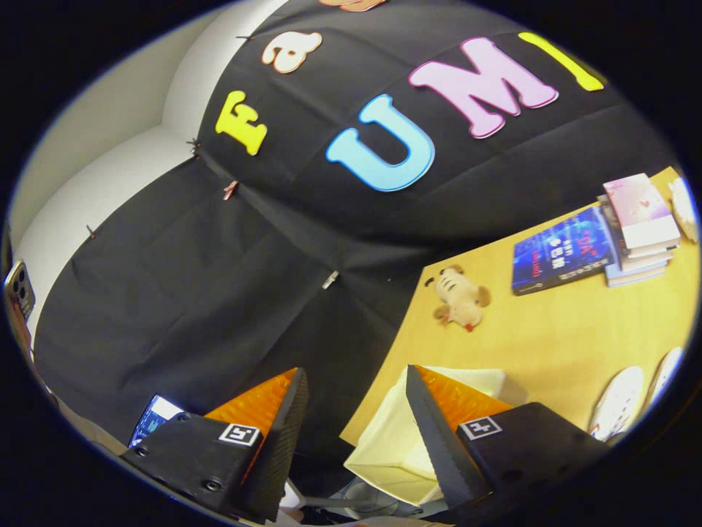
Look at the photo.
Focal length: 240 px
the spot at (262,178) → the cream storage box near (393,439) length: 123 centimetres.
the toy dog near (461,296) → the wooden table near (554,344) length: 29 centimetres.
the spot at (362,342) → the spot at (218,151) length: 137 centimetres.
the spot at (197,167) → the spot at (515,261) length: 159 centimetres.
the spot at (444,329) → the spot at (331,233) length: 74 centimetres.
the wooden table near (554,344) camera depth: 31 centimetres.
